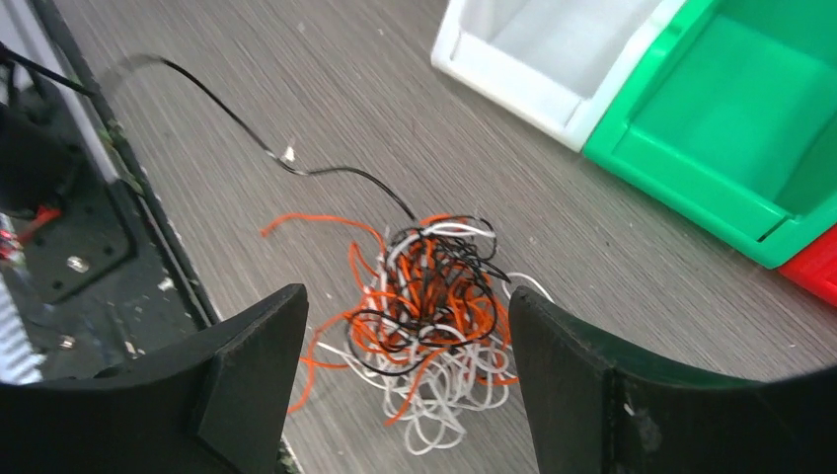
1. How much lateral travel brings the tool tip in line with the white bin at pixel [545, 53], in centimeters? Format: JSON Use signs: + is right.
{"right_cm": 10.3}
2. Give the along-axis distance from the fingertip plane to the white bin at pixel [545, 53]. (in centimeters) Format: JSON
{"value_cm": 23.0}
